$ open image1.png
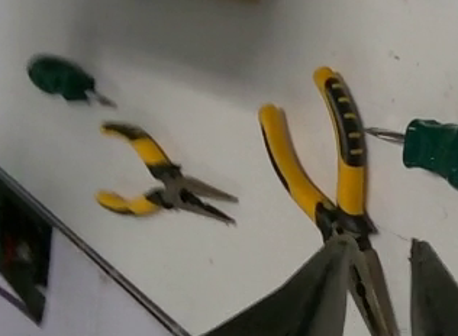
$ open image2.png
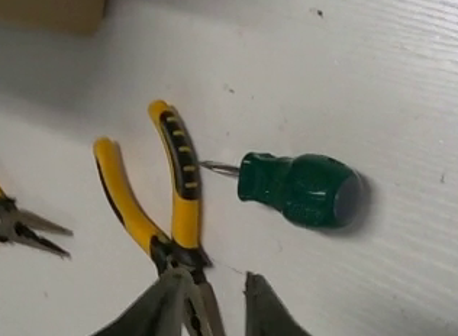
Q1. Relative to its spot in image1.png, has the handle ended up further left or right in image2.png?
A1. left

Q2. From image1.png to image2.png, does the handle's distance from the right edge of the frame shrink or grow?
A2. grow

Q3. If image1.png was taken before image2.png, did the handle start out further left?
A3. no

